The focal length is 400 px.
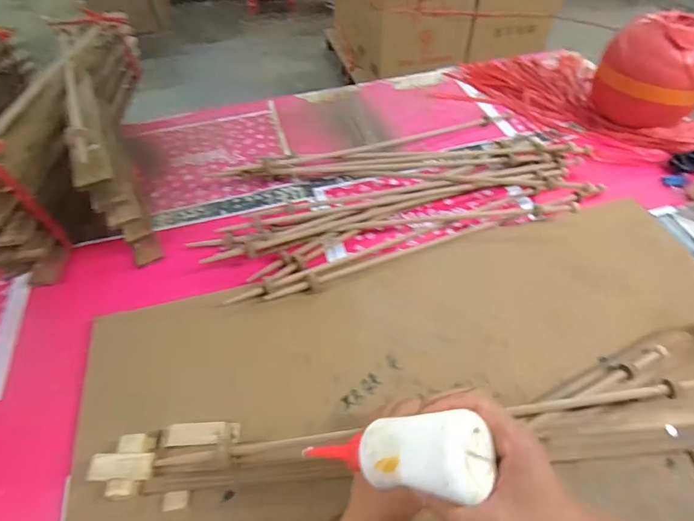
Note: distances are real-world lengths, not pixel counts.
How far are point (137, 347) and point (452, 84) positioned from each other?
0.932 meters

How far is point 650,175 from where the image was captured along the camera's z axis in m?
0.793

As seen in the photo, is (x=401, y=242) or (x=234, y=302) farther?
(x=401, y=242)

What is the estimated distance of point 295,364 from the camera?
0.590 metres

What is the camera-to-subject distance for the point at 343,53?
6.628 feet

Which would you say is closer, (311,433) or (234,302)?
(311,433)

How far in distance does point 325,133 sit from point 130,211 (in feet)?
1.484

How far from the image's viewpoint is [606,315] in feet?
1.992

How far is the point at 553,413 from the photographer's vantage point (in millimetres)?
508

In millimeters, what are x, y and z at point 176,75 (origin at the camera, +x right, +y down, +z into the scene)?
(-936, -1015, 2222)

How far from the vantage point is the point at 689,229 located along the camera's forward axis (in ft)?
2.290

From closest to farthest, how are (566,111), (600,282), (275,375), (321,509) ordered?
(321,509), (275,375), (600,282), (566,111)

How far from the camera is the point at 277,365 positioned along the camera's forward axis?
1.937 ft

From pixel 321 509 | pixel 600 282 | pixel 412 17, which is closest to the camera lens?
pixel 321 509

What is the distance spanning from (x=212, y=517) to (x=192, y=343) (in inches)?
9.02

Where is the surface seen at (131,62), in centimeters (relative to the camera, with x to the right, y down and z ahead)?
(-53.8, -49.3, 101.4)

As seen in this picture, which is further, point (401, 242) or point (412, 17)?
point (412, 17)

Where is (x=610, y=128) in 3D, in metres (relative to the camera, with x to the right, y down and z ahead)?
(0.582, -0.291, 0.867)

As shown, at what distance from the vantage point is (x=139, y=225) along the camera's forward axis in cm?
67.3

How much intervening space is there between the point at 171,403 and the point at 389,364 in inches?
11.98

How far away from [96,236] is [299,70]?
1930 millimetres

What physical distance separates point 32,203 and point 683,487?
97.7 cm

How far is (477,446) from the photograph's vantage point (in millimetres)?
290
